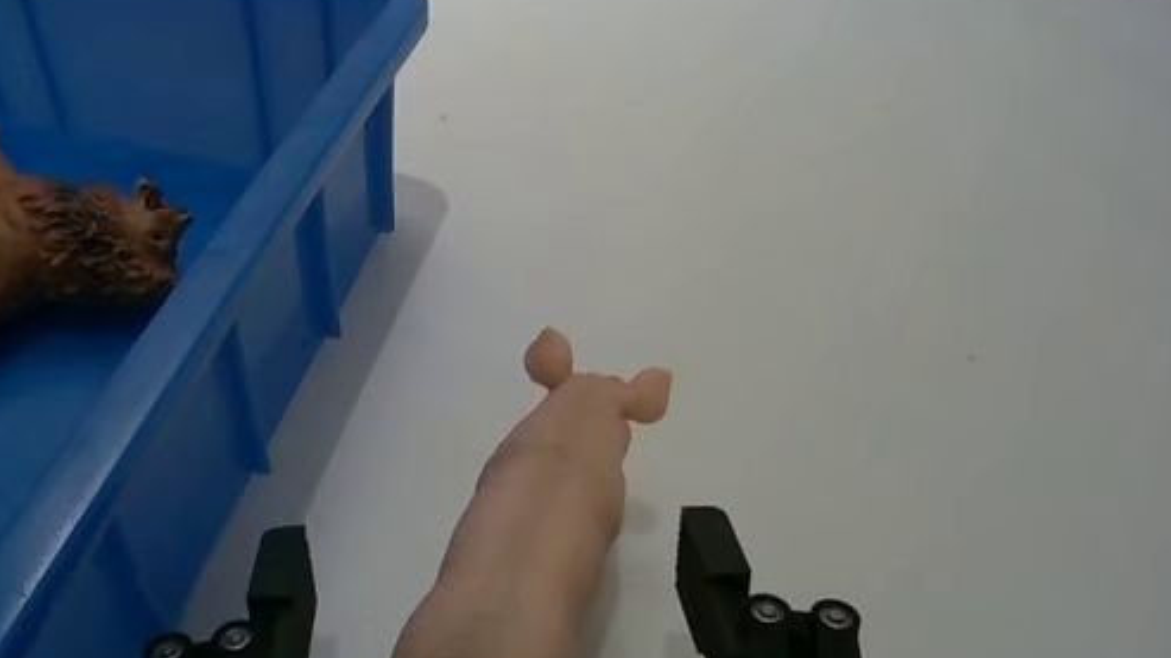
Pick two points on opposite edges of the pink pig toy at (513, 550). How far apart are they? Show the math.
Real size ≈ 3.0 cm
Edge pixels: (453, 530), (604, 580)
Size in pixels = sqrt((604 - 453)^2 + (580 - 530)^2) = 159 px
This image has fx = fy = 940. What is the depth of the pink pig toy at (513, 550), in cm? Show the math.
Depth = focal length * real size / size in pixels = 940 * 3.0 / 159 = 17.7 cm
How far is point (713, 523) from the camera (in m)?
0.171
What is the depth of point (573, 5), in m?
0.408
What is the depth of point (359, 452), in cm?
24.2
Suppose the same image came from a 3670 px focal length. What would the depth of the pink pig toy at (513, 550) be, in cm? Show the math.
Depth = focal length * real size / size in pixels = 3670 * 3.0 / 159 = 69.2 cm
